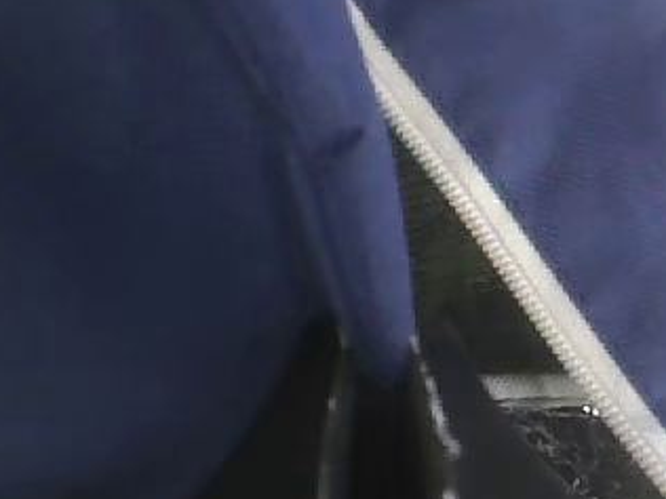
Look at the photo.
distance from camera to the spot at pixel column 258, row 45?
4.0 inches
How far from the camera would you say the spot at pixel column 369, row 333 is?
4.2 inches
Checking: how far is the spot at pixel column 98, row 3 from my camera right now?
3.9 inches
